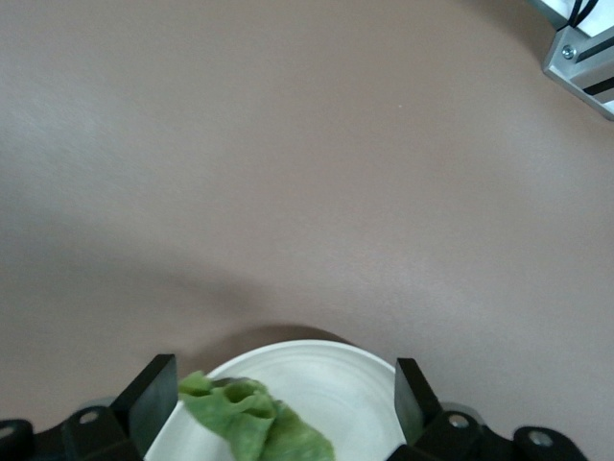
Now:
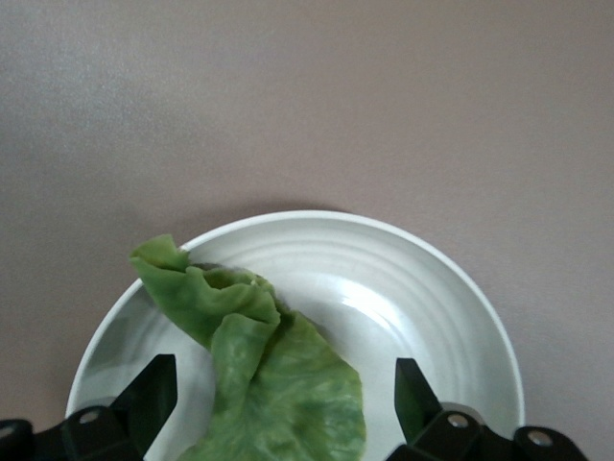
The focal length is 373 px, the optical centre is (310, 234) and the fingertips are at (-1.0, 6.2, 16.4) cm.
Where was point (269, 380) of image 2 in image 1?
[271, 456]
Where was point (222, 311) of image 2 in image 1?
[235, 413]
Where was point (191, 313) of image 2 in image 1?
[215, 418]
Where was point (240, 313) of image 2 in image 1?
[248, 413]
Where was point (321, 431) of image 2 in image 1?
out of view
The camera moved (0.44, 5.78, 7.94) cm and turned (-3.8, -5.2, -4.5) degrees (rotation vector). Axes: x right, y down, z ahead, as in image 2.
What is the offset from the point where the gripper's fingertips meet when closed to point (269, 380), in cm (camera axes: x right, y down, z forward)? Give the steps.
Match in image 1: (271, 456)
Lens distortion: small
Corrected for the turn = (271, 456) rotated by (3.8, 5.2, 4.5) degrees = (290, 420)
Parallax in y = 420 - 380 = 40 px
Pixels from centre = 420 - 234 = 186 px
Depth = (focal length · move down - pixels from centre · move ahead) / parallax = (373 · 5.78 - 186 · 7.94) / 40 = (2155.94 - 1476.84) / 40 = 679.1 / 40 = 17.0 cm
Right of the camera = (x - centre x) · depth / focal length = (269 - 310) · 17.0 / 373 = -1.9 cm
Down from the camera = (y - centre y) · depth / focal length = (380 - 234) · 17.0 / 373 = 6.7 cm
From the fingertips = (right, down, depth) - fingertips = (-1.9, 6.7, 17.0) - (-1.0, 6.2, 16.4) = (-0.9, 0.5, 0.6) cm
Is that point where the fingertips would close? maybe
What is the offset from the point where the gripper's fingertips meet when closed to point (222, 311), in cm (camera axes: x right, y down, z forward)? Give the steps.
Match in image 1: (235, 413)
Lens distortion: small
Corrected for the turn = (235, 413) rotated by (3.8, 5.2, 4.5) degrees = (259, 376)
Parallax in y = 376 - 311 = 65 px
Pixels from centre = 376 - 234 = 142 px
Depth = (focal length · move down - pixels from centre · move ahead) / parallax = (373 · 5.78 - 142 · 7.94) / 65 = (2155.94 - 1127.48) / 65 = 1028.46 / 65 = 15.8 cm
Right of the camera = (x - centre x) · depth / focal length = (222 - 310) · 15.8 / 373 = -3.7 cm
Down from the camera = (y - centre y) · depth / focal length = (311 - 234) · 15.8 / 373 = 3.3 cm
From the fingertips = (right, down, depth) - fingertips = (-3.7, 3.3, 15.8) - (-1.0, 6.2, 16.4) = (-2.7, -2.9, -0.6) cm
Is that point where the fingertips would close? no
